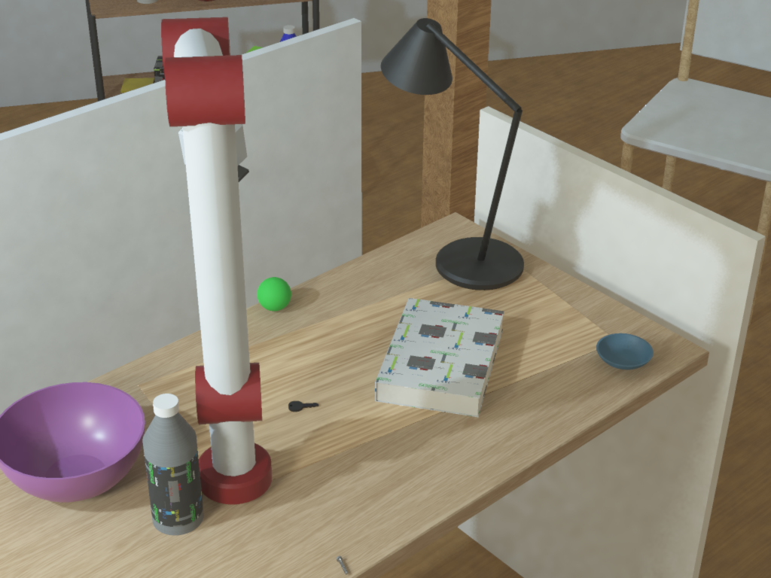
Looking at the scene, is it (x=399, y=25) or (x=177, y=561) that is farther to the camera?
(x=399, y=25)

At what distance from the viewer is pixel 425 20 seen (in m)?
2.06

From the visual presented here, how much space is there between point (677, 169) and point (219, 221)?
116.28 inches

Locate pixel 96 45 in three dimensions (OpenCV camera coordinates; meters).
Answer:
(-0.736, -0.621, 3.361)

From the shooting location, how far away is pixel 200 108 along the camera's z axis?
1374 mm

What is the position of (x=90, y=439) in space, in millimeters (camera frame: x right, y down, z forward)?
(-403, 205, 1800)

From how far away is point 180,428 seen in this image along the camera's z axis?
5.245ft

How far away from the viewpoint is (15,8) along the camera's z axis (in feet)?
14.28

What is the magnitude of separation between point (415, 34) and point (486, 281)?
408 millimetres

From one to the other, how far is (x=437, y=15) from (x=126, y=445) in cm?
155.3

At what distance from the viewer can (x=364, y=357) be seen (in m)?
1.98

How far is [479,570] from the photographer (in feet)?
8.98

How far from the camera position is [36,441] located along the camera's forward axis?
1.78 metres

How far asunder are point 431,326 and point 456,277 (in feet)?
0.56

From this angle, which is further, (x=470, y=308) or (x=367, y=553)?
(x=470, y=308)

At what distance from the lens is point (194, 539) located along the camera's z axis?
1.66 metres

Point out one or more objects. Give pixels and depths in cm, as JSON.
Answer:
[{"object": "bowl", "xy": [624, 351], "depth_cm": 199.7}, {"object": "ball", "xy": [274, 293], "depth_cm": 204.9}]

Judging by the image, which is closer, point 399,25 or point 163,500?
point 163,500
